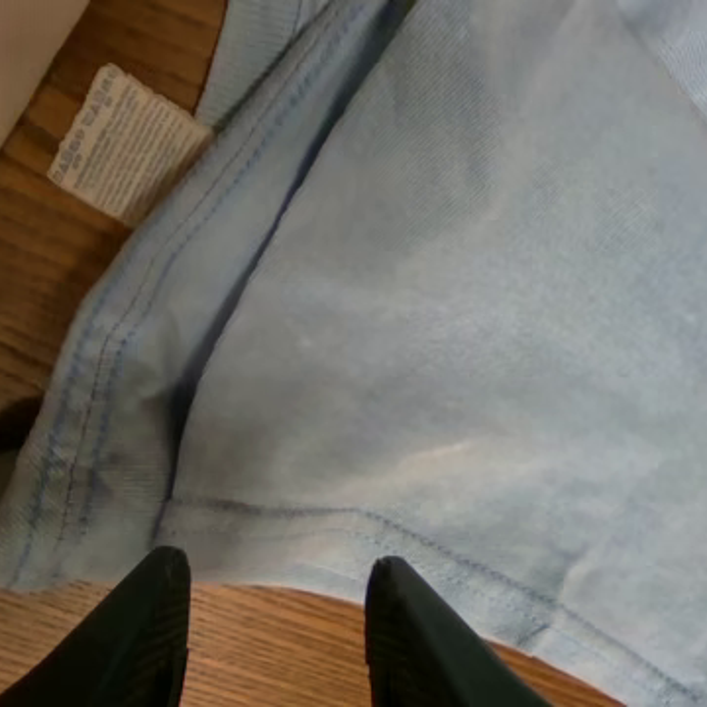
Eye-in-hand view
Along the tool's pointing axis, how far past the tip is the small pale tag at (134, 140)? Approximately 6.8 cm
is the gripper right of the small pale tag at (134, 140)
True or false? True
Is it an upward or downward move in the gripper's image to point at the small pale tag at (134, 140)? Up
